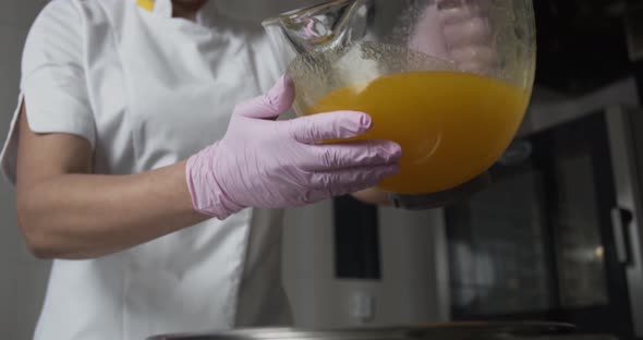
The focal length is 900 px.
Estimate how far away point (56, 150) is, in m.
1.012
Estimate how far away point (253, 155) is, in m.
0.844
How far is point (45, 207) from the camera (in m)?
0.959
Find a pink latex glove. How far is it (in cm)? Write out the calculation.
Pixel: (284, 158)
Edge pixels: (186, 173), (398, 145)
Span in the image = sqrt((398 - 186)^2 + (173 - 145)^2) = 214 px
Physical span: about 20.0 cm
Depth = focal length * physical span / span in the image = 900 * 20.0 / 214 = 84.1 cm
